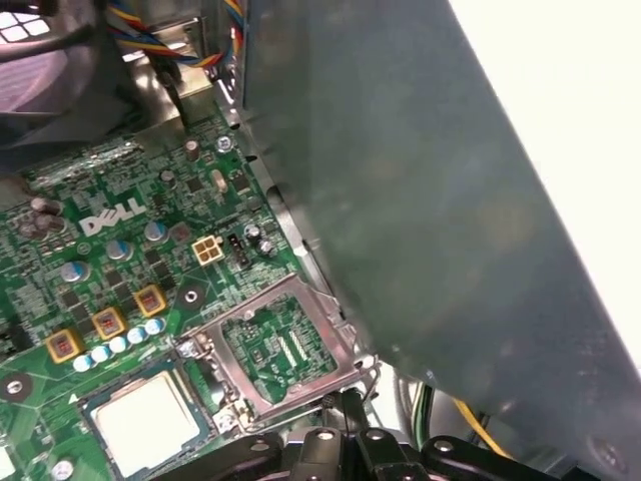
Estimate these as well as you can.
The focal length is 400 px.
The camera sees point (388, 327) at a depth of 14.1 centimeters.
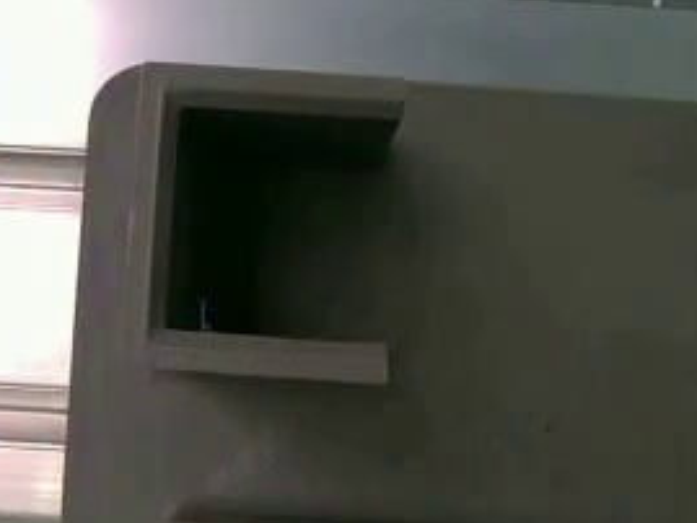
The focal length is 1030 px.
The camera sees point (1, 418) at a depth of 16.9 centimeters.
